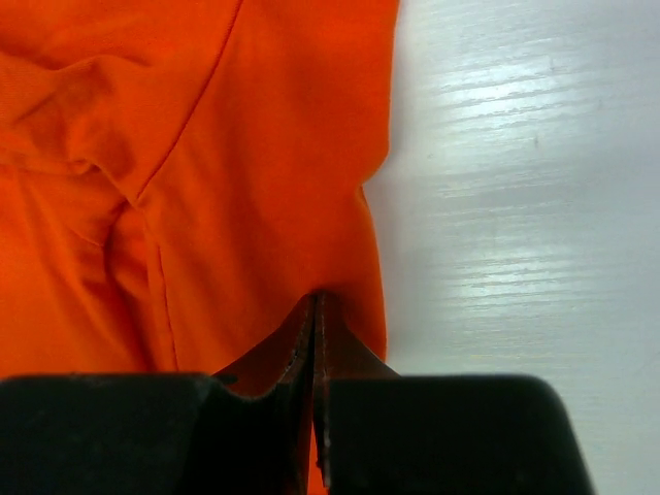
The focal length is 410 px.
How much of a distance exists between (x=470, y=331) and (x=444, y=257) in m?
0.030

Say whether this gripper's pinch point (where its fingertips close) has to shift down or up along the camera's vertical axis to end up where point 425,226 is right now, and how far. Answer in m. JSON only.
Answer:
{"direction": "up", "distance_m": 0.027}

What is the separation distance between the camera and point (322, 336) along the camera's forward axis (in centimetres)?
10.2

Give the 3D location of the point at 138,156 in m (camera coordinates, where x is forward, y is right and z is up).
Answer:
(0.133, -0.064, 0.031)

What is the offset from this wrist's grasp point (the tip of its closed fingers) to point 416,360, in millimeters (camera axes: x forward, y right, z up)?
(3, 37, -22)

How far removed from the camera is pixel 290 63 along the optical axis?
119 mm

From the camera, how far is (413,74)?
0.124 meters

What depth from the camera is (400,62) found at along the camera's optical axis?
0.407 feet

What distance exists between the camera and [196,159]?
13.1 centimetres

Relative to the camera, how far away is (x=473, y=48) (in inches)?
4.72

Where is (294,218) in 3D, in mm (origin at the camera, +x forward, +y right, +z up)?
(133, -12, 11)

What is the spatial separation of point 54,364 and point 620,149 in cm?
22.0

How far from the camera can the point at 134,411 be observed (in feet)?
0.107

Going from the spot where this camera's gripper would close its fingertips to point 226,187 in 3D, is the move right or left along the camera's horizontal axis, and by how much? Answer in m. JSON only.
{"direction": "left", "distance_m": 0.029}

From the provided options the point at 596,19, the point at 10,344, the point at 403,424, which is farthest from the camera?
the point at 10,344

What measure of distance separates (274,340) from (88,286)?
0.286 feet

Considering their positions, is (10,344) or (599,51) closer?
(599,51)

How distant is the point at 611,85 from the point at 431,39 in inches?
2.13

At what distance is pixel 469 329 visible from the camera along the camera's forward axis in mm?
146

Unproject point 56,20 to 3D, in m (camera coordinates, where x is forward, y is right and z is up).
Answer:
(0.128, -0.087, 0.073)

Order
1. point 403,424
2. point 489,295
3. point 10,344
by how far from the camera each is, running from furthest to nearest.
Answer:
point 10,344 > point 489,295 > point 403,424

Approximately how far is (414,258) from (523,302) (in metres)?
0.041

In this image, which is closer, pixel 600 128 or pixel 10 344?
pixel 600 128

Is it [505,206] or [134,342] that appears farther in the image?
[134,342]

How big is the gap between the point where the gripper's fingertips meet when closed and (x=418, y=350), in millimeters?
41

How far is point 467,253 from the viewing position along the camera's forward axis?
0.139 meters
